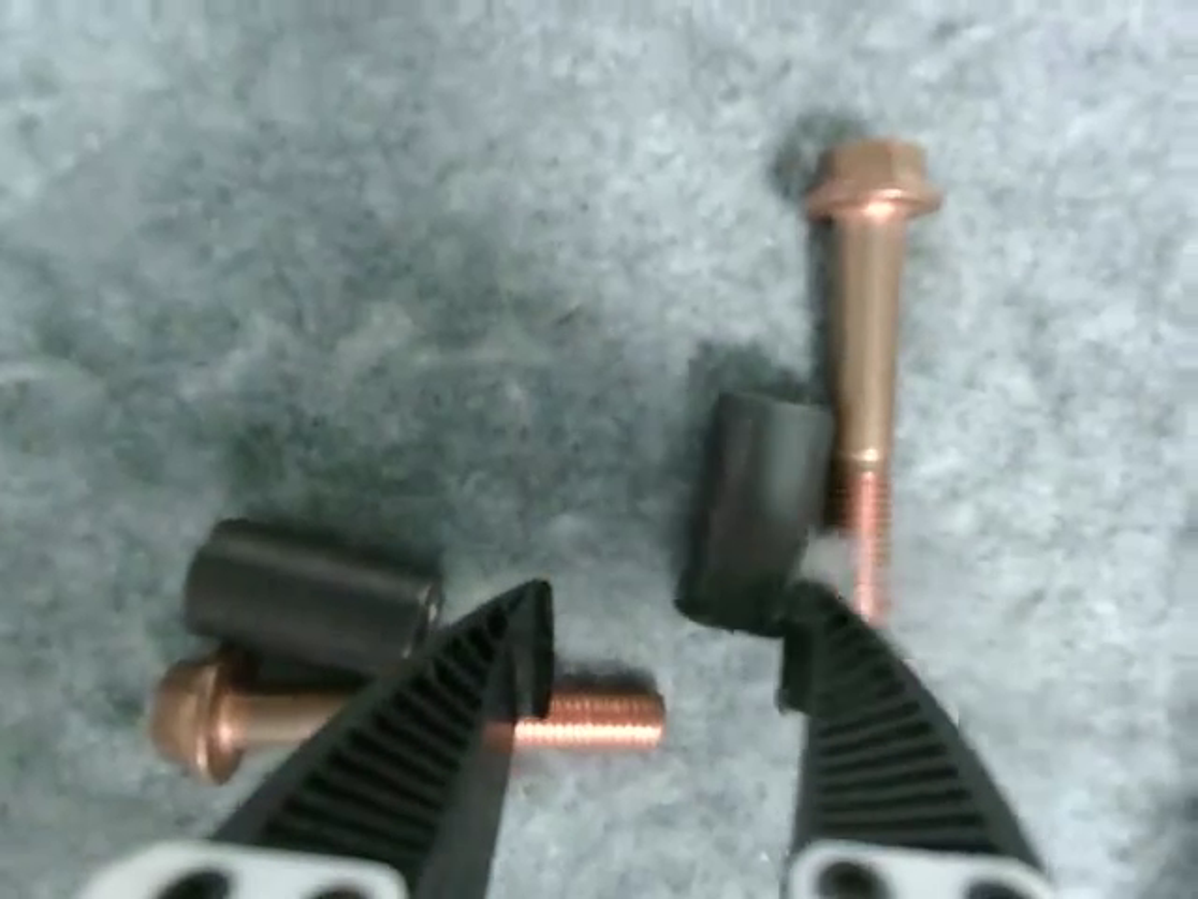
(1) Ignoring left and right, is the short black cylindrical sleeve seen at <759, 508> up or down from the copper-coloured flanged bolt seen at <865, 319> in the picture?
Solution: down
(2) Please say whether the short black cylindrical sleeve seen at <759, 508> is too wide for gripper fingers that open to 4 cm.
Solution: nope
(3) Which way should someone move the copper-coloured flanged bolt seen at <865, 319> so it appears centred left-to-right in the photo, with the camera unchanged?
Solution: left
